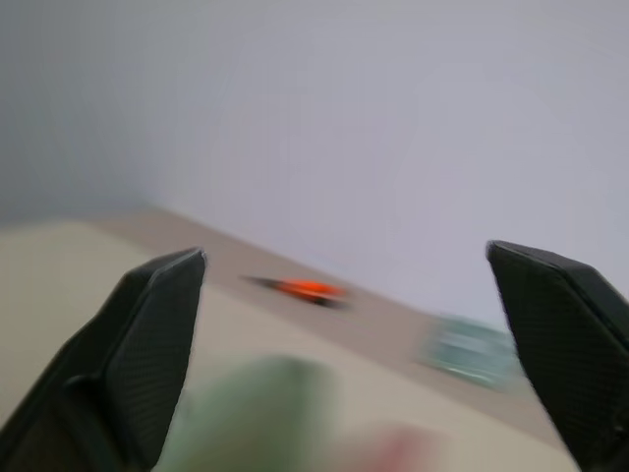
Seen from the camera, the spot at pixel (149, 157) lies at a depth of 92.3 centimetres.
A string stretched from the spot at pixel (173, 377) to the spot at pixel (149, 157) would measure 94.3 centimetres.
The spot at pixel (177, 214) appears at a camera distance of 92.4 centimetres.
